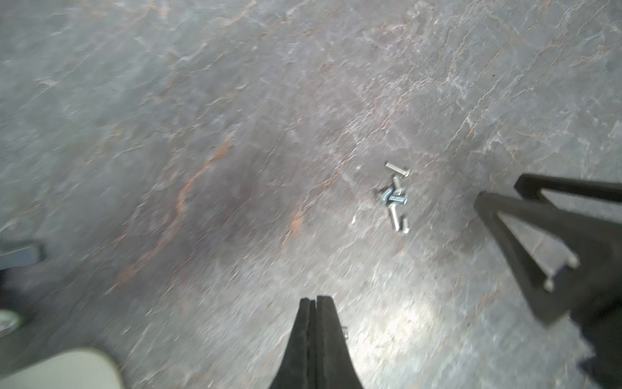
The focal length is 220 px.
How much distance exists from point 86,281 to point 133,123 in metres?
0.146

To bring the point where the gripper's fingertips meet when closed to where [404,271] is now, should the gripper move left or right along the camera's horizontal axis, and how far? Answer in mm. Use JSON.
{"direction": "right", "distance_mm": 83}

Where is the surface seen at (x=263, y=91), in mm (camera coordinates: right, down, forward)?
(-53, -95, 226)

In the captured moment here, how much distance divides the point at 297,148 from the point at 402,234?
0.128 meters

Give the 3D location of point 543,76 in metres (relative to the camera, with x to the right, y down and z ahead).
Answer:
(0.244, -0.111, 0.229)

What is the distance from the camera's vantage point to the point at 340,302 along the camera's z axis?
19.7 centimetres

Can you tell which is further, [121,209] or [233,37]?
[233,37]

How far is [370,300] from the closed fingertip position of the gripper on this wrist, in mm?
122

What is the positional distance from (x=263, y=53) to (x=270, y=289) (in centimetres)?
22.4

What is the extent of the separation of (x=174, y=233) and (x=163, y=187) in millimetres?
44

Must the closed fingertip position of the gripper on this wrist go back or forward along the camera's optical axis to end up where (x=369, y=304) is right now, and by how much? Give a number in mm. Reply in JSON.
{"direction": "forward", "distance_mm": 101}

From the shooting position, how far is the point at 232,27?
237mm

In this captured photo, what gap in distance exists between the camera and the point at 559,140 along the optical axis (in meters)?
0.219

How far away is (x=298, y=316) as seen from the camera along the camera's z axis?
0.079 m

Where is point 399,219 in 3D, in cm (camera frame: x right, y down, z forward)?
(8.2, 2.7, 20.8)

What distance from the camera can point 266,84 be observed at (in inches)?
8.94

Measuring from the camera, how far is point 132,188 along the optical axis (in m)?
0.212

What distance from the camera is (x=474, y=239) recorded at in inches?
8.08

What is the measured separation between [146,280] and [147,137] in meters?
0.129

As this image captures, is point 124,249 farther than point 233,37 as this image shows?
No

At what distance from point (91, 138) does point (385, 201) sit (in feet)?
0.977

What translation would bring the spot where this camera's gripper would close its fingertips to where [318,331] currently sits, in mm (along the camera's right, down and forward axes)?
(1, -5, -22)

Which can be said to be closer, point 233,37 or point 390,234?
point 390,234

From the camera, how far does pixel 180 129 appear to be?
22.0 centimetres

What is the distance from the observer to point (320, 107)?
0.223 m
